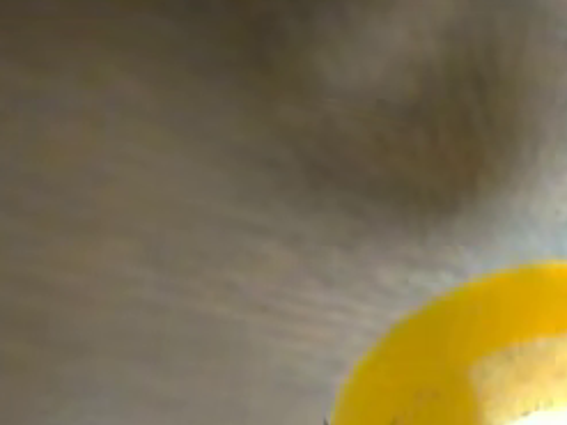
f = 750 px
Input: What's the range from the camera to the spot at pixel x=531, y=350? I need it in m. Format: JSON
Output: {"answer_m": 0.074}
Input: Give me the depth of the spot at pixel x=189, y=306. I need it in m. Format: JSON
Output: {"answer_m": 0.156}
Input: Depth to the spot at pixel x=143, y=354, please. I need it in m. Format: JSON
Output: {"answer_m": 0.162}
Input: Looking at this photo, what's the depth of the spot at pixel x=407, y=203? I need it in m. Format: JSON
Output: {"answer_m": 0.140}
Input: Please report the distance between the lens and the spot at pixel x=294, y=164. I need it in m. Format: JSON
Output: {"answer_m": 0.141}
